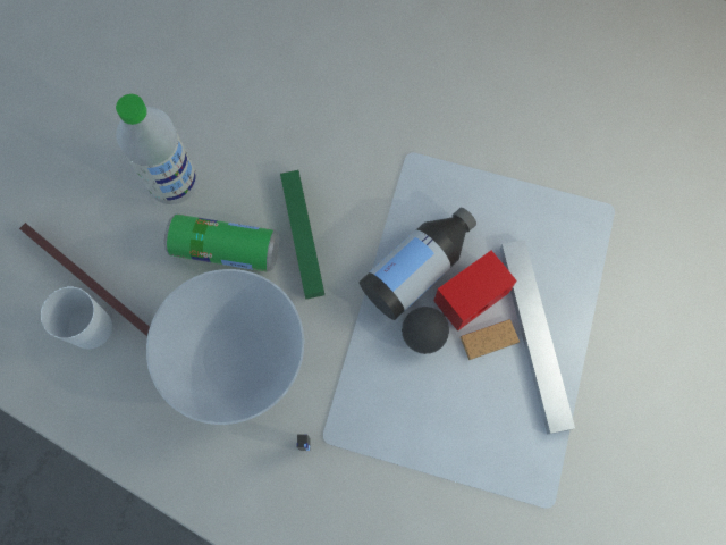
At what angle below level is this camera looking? 73 degrees.
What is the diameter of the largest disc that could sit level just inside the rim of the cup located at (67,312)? 5.9 cm.
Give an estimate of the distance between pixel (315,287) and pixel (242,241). 10.6 cm.
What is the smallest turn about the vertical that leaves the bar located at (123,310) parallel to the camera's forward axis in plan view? 52 degrees.
